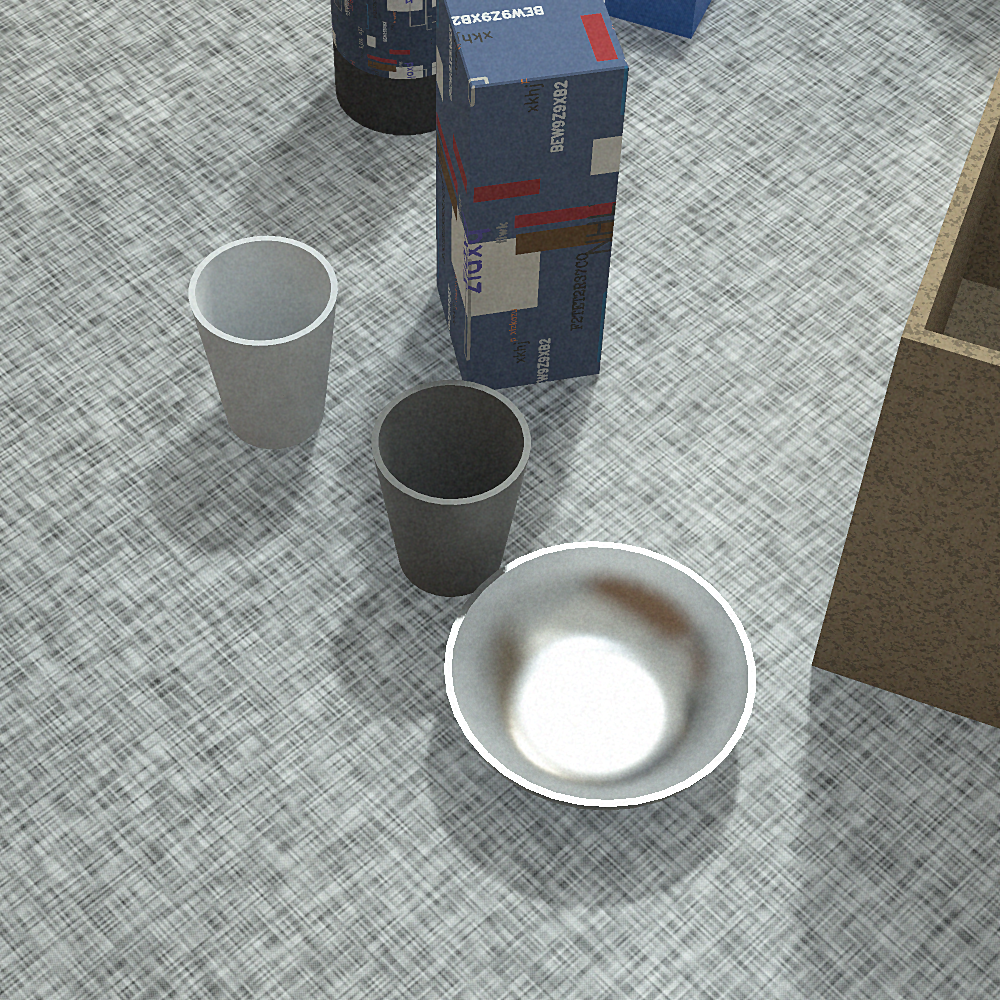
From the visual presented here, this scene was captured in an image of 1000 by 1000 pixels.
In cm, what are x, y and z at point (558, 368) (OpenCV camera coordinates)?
(2.8, -6.4, 99.2)

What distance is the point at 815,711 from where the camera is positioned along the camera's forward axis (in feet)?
2.919

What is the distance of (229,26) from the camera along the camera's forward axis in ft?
3.776

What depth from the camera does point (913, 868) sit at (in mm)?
845

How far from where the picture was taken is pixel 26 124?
109.9 centimetres

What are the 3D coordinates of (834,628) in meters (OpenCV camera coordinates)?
(0.144, 0.055, 0.876)

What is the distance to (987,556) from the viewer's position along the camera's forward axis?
2.632ft

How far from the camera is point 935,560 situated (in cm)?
81.6

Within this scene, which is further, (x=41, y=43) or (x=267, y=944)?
(x=41, y=43)

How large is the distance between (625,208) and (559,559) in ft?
0.838

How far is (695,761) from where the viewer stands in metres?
0.853

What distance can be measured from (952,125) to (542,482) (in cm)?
33.9

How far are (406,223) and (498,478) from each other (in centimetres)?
20.6

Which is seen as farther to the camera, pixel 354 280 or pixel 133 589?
pixel 354 280

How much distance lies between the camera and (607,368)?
1.005 metres

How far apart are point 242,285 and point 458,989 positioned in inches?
13.45

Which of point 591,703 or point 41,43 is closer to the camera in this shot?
point 591,703
